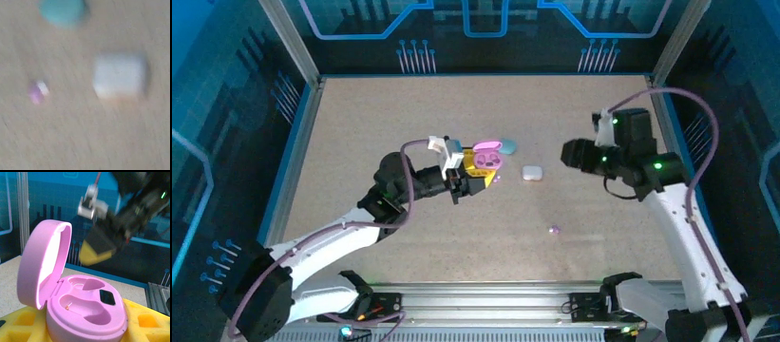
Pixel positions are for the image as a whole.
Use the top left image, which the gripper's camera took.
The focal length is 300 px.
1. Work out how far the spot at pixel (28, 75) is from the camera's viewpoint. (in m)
0.394
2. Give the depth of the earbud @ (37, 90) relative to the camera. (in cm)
37.3
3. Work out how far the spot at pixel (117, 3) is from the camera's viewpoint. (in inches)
14.2
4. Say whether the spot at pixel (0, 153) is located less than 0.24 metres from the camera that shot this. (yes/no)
no
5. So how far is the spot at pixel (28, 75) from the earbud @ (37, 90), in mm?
32
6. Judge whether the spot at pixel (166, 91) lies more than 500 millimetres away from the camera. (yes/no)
no
